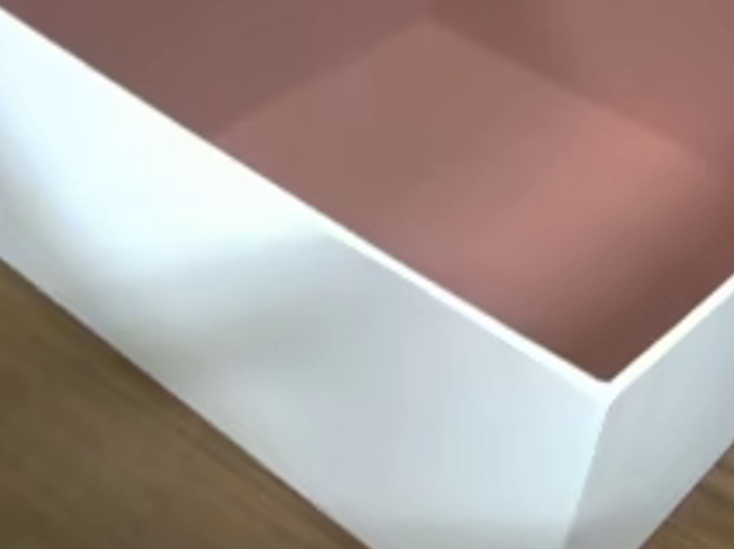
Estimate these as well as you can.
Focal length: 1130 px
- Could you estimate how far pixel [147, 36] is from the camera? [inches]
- The camera is 13.3 in from pixel [147, 36].
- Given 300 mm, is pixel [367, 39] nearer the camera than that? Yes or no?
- No.
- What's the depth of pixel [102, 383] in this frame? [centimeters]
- I'd estimate 29.7 cm.
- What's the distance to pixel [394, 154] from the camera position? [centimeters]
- The camera is 37.0 cm from pixel [394, 154].
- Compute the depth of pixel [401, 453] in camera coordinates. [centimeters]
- I'd estimate 23.0 cm.
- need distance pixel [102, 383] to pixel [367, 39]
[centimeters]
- 17.3 cm or so.
